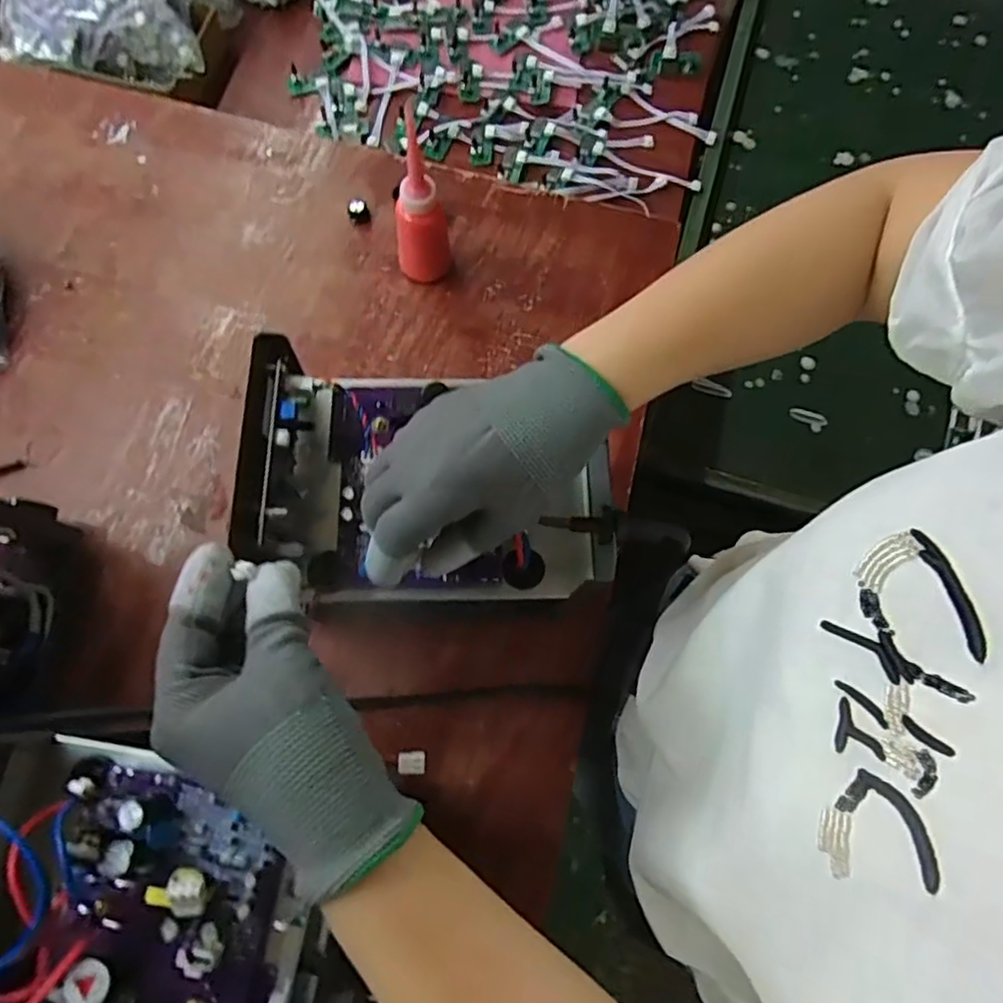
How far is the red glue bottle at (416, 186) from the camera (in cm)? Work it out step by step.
Opposite edges: (407, 104), (429, 284)
Actual size ≈ 15.5 cm
Size in pixels = √((429 - 407)² + (284 - 104)²) = 181 px
Focal length ≈ 630 px
Distance = focal length × actual size / size in pixels = 630 × 15.5 / 181 = 54.0 cm
